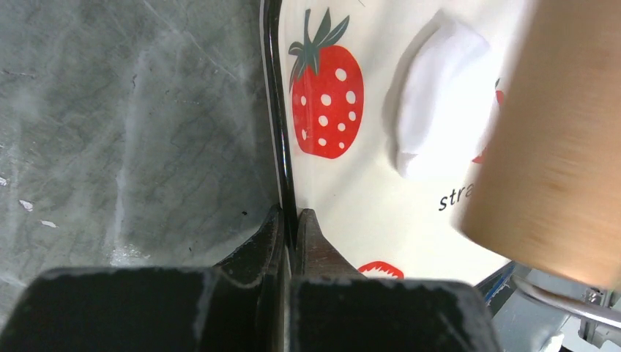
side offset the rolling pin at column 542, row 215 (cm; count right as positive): 7.3
